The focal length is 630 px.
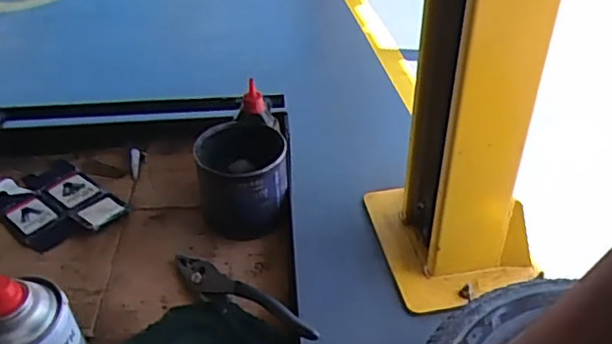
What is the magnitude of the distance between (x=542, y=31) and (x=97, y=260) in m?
1.10

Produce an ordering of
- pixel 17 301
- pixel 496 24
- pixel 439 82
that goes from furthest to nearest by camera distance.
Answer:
pixel 439 82, pixel 496 24, pixel 17 301

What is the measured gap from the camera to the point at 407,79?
8.545 feet

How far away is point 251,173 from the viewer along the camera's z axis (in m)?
0.66

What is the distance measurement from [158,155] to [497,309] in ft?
2.67

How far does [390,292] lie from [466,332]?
0.41 metres

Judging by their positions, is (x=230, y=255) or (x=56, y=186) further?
(x=56, y=186)

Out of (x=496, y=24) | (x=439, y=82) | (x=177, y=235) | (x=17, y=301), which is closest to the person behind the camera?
(x=17, y=301)

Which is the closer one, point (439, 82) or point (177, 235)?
point (177, 235)

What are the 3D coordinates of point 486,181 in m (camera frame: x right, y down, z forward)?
(0.447, 0.023, 1.561)

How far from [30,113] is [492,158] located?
41.14 inches

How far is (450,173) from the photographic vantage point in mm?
1518

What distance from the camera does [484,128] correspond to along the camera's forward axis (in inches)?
57.40

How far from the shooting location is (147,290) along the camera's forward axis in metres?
0.66

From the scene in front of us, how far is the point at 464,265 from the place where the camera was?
66.22 inches

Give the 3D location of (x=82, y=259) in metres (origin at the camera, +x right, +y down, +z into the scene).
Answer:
(-0.248, 0.097, 0.692)

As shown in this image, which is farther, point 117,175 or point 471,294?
point 471,294

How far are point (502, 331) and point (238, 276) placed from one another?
2.559 ft

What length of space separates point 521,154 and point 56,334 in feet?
4.41

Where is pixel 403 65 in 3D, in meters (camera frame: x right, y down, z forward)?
(0.407, -0.445, 2.636)

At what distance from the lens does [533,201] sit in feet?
5.28

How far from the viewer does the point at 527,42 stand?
1371 millimetres

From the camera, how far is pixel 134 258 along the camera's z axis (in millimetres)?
689
